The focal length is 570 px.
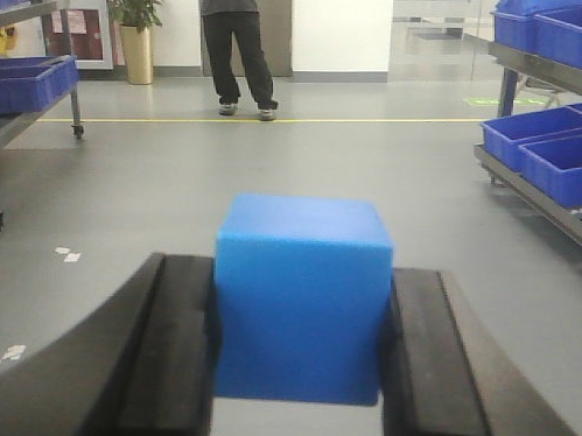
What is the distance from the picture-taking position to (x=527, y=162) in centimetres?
235.1

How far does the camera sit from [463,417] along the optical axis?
0.078 metres

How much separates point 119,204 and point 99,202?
0.100m

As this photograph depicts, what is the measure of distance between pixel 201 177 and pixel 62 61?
1.013m

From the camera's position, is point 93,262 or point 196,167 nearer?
point 93,262

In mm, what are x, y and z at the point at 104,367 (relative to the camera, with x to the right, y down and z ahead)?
(-25, 20, 80)

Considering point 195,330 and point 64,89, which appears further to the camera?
point 64,89

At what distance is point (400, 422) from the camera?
0.269 feet

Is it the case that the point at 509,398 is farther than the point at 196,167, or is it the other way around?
the point at 196,167

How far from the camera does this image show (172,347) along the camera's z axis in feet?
0.293

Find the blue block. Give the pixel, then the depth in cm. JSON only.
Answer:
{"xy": [302, 299], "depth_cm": 10.4}

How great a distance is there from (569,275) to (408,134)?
1.748m

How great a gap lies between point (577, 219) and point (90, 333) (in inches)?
89.65

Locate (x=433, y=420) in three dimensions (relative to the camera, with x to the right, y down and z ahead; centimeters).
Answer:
(1.8, 2.6, 7.7)

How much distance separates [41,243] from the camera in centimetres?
225.0

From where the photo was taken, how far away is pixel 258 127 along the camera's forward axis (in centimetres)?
375.1

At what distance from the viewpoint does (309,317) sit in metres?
0.106

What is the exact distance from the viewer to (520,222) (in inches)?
98.20
